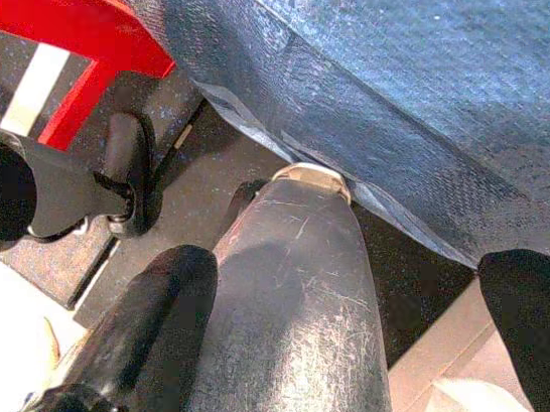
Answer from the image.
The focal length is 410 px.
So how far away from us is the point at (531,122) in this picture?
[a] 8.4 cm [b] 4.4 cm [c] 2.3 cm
[a] 8.4 cm
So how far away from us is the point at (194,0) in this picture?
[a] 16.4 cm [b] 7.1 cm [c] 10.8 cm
[a] 16.4 cm
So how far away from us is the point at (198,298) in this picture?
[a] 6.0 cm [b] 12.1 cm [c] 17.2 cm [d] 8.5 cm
[d] 8.5 cm
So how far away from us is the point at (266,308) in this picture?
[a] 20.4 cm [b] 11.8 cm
[b] 11.8 cm
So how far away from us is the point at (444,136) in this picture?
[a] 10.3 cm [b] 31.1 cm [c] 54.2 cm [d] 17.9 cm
[a] 10.3 cm
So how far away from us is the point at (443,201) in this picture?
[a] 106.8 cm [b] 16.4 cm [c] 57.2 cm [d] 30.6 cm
[b] 16.4 cm
